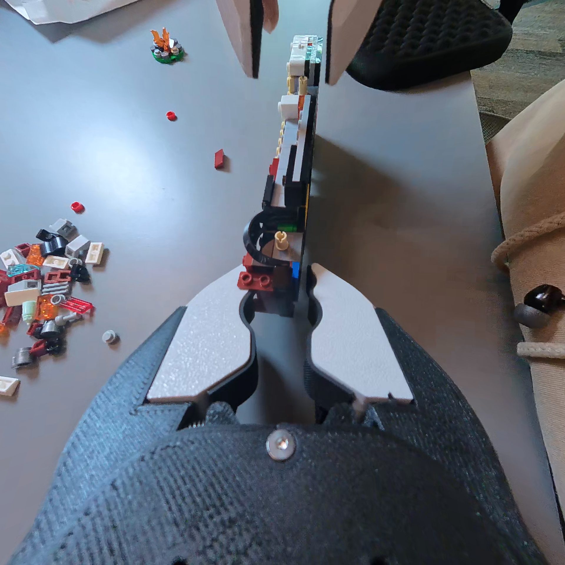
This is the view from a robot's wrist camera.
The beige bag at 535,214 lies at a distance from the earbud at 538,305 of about 6.0 cm.
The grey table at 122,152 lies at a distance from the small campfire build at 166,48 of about 13.7 cm.
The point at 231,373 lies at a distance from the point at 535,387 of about 16.0 cm.
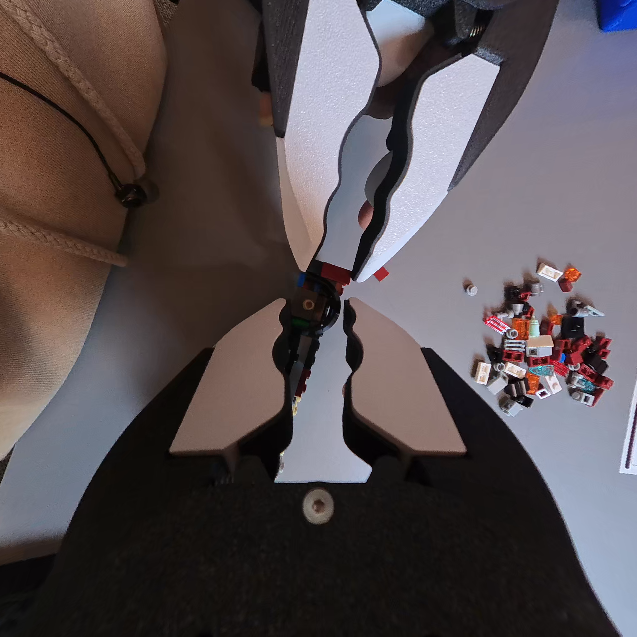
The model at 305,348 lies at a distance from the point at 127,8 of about 20.3 cm.
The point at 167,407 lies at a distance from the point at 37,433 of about 19.6 cm.
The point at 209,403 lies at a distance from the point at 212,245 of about 14.2 cm.
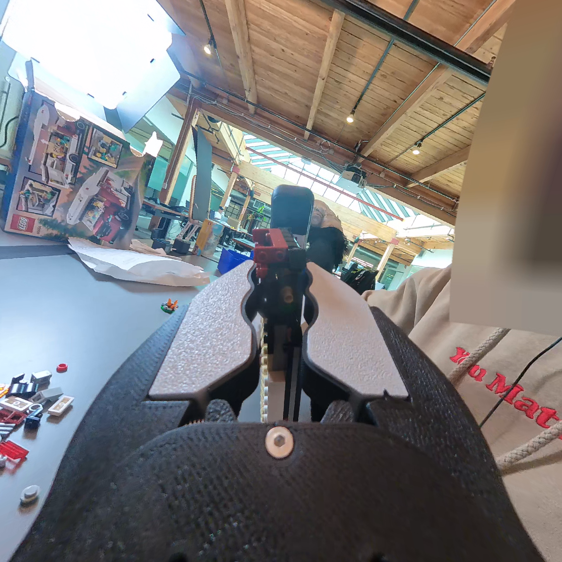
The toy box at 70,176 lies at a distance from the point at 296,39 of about 399.9 cm.
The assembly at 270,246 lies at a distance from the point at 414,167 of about 591.3 cm.
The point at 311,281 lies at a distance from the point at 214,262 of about 115.0 cm.
